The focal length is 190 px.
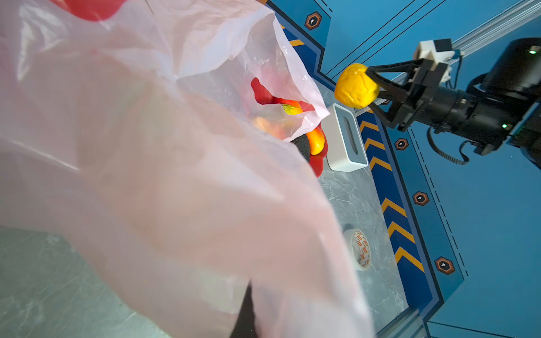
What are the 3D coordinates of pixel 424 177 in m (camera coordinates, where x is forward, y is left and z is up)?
(0.661, -0.560, -0.038)

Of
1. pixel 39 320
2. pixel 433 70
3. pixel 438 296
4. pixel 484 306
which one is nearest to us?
pixel 39 320

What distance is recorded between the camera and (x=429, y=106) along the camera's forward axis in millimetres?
293

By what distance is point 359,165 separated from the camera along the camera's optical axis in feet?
1.81

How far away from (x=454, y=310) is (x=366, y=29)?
818 mm

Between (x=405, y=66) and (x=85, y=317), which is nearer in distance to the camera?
(x=85, y=317)

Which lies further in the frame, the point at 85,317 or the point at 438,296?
the point at 438,296

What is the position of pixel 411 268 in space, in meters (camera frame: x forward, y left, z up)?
(0.648, -0.505, -0.329)

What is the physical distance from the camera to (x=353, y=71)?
33.5 cm

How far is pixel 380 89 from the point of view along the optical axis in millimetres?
353

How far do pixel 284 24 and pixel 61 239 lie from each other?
0.61 m

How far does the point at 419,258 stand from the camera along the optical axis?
636 millimetres

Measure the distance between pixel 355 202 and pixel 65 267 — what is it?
621 mm

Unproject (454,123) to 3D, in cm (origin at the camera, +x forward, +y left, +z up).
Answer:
(28.9, -29.1, 6.1)

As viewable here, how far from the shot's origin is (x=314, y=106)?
0.29 meters

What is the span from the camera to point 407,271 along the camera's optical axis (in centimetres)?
65.5

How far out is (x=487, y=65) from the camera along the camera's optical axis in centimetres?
58.0

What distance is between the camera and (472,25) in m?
0.57

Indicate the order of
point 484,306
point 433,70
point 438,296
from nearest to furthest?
point 433,70, point 484,306, point 438,296

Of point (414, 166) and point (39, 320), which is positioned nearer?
point (39, 320)

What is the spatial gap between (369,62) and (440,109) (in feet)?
1.55

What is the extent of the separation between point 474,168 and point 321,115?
628 mm

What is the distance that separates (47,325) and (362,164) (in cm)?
63.7
